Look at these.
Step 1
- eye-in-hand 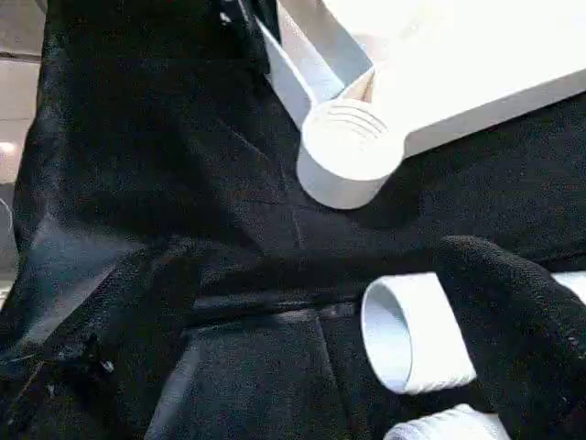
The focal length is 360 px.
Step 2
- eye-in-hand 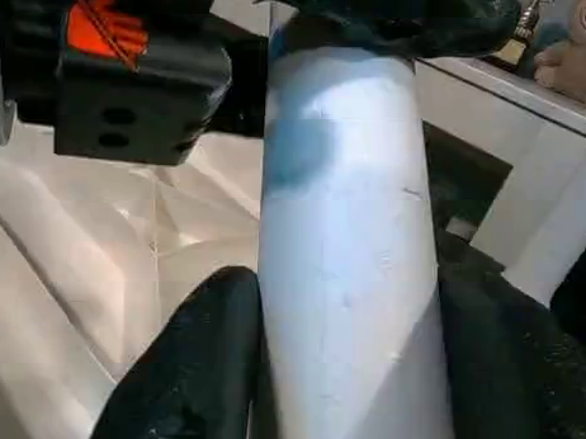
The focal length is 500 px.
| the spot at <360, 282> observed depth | 9.2 cm |
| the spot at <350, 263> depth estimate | 9.4 cm |
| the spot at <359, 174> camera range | 10.4 cm |
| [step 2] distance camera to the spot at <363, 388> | 8.3 cm |
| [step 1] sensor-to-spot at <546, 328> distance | 6.8 cm |
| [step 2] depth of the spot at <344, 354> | 8.6 cm |
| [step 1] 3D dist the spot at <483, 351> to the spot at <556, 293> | 2.2 cm |
